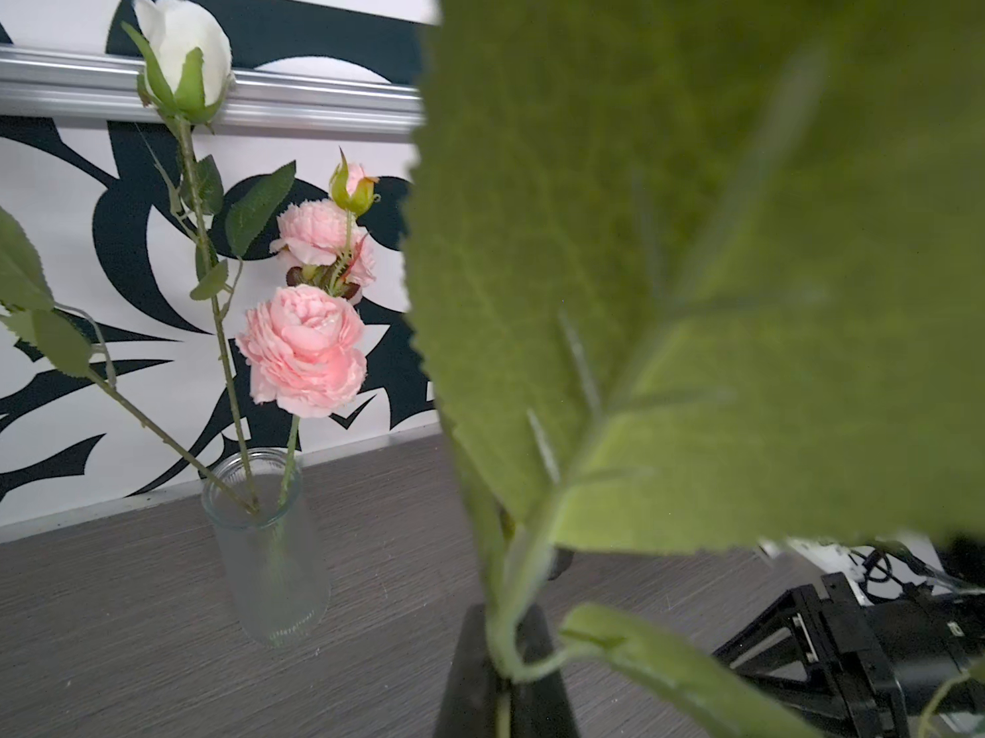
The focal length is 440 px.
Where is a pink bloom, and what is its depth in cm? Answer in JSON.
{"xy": [304, 329], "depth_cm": 25.2}
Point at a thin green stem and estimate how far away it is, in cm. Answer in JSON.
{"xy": [180, 125], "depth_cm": 28.5}
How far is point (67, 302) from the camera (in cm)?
39.0
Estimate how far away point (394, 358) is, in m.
0.60
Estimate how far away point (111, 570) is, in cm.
45.9
